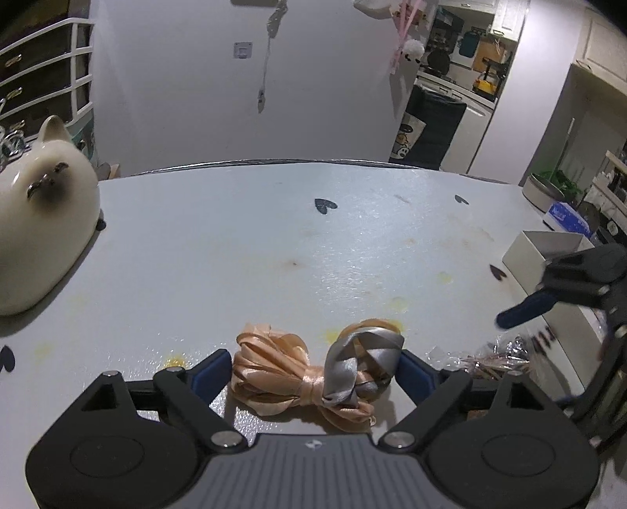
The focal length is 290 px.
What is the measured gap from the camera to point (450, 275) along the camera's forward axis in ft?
0.94

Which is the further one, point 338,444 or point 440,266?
point 440,266

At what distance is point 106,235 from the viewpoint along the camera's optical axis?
0.758 ft

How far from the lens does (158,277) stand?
21.3 cm

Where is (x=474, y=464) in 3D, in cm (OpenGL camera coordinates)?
(3.4, -3.7, -4.6)

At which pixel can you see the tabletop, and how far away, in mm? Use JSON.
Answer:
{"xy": [274, 235], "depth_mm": 273}

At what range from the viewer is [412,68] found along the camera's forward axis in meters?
0.85

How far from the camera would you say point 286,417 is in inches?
6.40

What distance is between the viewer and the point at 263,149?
0.95 meters

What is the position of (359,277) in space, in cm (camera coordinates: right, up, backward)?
(4.1, 0.8, -25.6)

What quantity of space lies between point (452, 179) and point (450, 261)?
27.7 cm

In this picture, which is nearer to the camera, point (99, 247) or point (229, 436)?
point (229, 436)

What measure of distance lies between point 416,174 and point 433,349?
1.144 feet

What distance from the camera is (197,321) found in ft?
0.64

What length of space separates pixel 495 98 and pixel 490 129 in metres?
0.26

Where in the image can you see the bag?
(494, 358)

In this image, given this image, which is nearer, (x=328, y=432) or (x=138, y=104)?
(x=328, y=432)

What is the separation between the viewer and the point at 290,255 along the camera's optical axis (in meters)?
0.26

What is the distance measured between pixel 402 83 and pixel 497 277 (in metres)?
0.99
